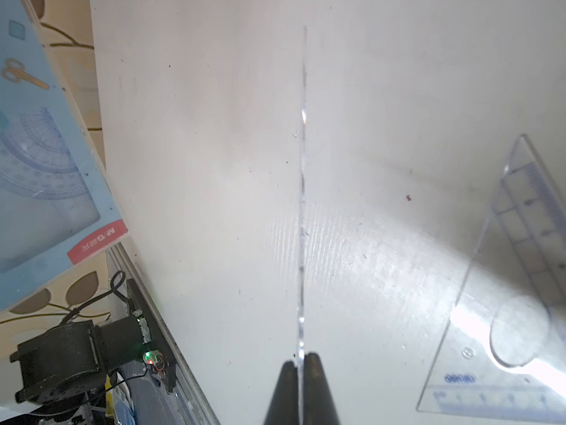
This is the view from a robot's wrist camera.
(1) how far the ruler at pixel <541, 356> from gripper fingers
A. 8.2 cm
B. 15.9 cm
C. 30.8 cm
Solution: A
